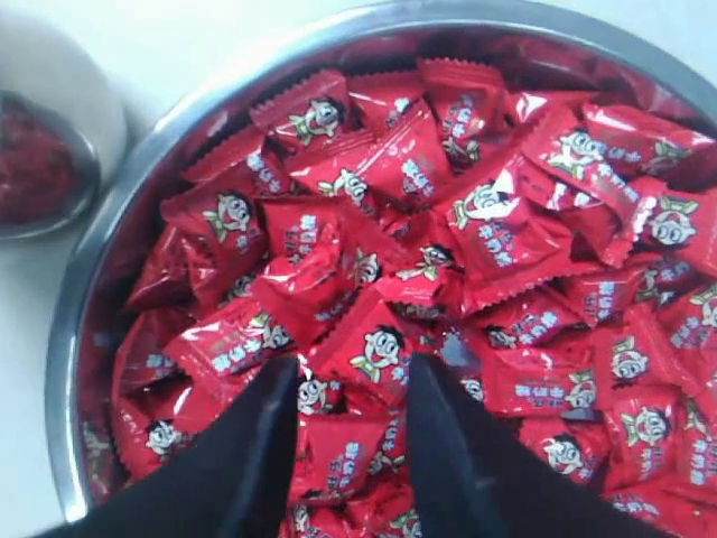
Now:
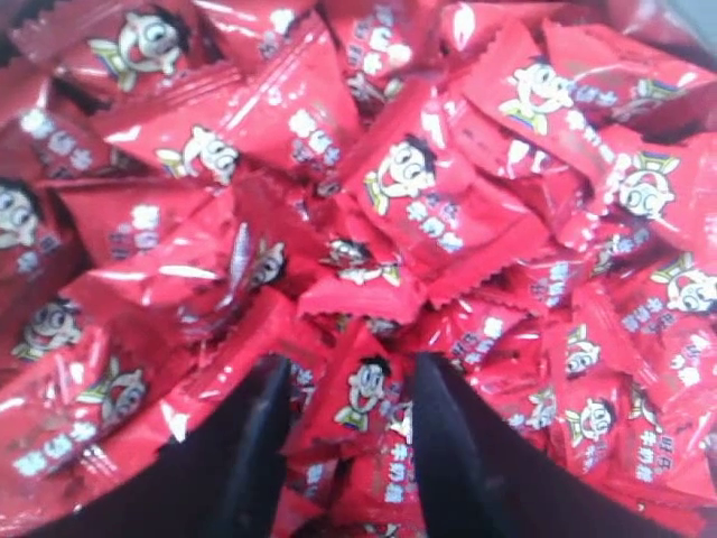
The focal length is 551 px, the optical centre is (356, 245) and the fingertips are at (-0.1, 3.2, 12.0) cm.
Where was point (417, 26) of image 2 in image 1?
[489, 107]
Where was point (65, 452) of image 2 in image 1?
[241, 358]
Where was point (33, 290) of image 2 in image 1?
[240, 261]
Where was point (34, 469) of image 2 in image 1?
[223, 366]
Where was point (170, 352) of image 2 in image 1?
[306, 323]
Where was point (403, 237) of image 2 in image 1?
[471, 249]
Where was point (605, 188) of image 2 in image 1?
[633, 221]
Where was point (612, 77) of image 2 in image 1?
[635, 141]
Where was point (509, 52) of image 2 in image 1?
[555, 124]
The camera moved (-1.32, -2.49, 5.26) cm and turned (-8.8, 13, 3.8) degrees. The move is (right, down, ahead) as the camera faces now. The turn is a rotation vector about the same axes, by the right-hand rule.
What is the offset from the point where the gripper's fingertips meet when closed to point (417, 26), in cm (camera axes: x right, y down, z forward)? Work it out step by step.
Match in image 1: (489, 107)
Lens distortion: small
Corrected for the turn = (489, 107) rotated by (8.8, -13, -3.8) degrees = (352, 13)
Disparity in x = 352 − 417 = -65 px
Pixels from centre = 352 − 356 = -4 px
Depth = (focal length × move right − pixels from centre × move ahead) / disparity = (551 × (-1.32) − (-4) × 5.26) / (-65) = (-727.32 − (-21.04)) / (-65) = -706.28 / (-65) = 10.9 cm
Right of the camera = (x − centre x) × depth / focal length = (417 − 356) × 10.9 / 551 = 1.2 cm
Down from the camera = (y − centre y) × depth / focal length = (26 − 245) × 10.9 / 551 = -4.3 cm
From the fingertips = (right, down, depth) − fingertips = (1.2, -4.3, 10.9) − (-0.1, 3.2, 12.0) = (1.3, -7.5, -1.1) cm
Between the fingers? no
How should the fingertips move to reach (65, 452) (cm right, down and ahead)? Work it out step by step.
Match in image 1: (241, 358)
Lens distortion: small
Corrected for the turn = (241, 358) rotated by (8.8, -13, -3.8) degrees = (111, 289)
Disparity in y = 289 − 452 = -163 px
Pixels from centre = 289 − 245 = 44 px
Depth = (focal length × move down − pixels from centre × move ahead) / disparity = (551 × (-2.49) − 44 × 5.26) / (-163) = (-1371.99 − 231.44) / (-163) = -1603.43 / (-163) = 9.8 cm
Right of the camera = (x − centre x) × depth / focal length = (65 − 356) × 9.8 / 551 = -5.2 cm
Down from the camera = (y − centre y) × depth / focal length = (452 − 245) × 9.8 / 551 = 3.7 cm
From the fingertips = (right, down, depth) − fingertips = (-5.2, 3.7, 9.8) − (-0.1, 3.2, 12.0) = (-5.1, 0.5, -2.2) cm
Between the fingers? no
